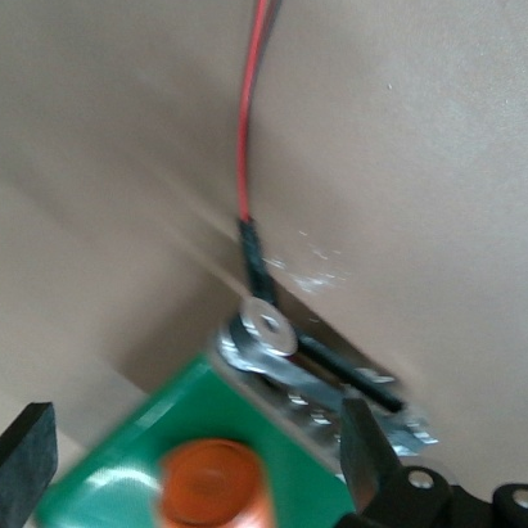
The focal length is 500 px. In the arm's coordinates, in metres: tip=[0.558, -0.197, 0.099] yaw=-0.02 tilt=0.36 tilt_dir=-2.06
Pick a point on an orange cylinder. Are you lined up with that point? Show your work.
Orange cylinder: pixel (215, 483)
Where the gripper would land: (224, 334)
Offset right in the picture ≈ -0.004 m
Offset up in the picture ≈ -0.077 m
Picture right, in the arm's axes = (cos(yaw), sin(yaw)) = (cos(-0.02), sin(-0.02)) = (1.000, -0.020)
Picture up, in the arm's axes = (-sin(yaw), cos(yaw)) = (0.020, 1.000)
Move = offset right × picture right + offset up × picture up = -0.004 × (1.000, -0.020) + (-0.077) × (0.020, 1.000) = (-0.006, -0.077) m
New position = tip + move = (0.558, -0.197) + (-0.006, -0.077) = (0.552, -0.274) m
Length of the move = √((-0.006)² + (-0.077)²) = 0.077 m
Lined up (within 0.02 m)? 0.077 ≥ 0.02, so no
